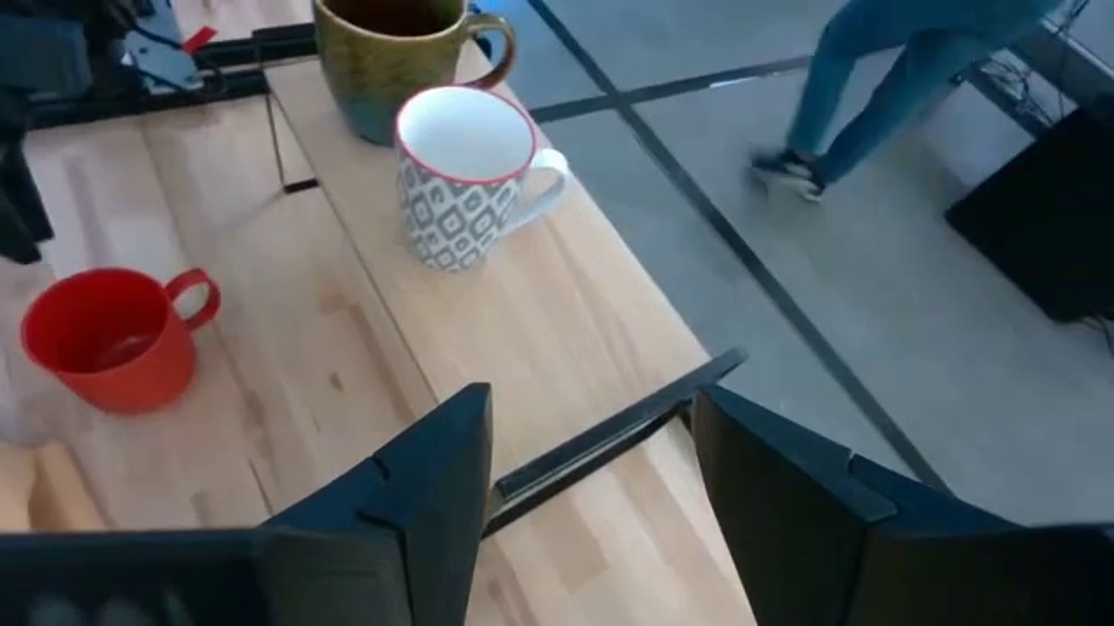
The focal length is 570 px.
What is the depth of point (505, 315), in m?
0.399
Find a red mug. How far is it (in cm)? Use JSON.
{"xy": [107, 331], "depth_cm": 44.7}
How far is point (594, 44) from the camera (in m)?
2.307
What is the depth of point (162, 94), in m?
0.567
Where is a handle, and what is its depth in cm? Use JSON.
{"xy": [192, 279], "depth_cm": 47.2}
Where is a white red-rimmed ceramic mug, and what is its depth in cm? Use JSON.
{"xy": [465, 141], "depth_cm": 33.8}
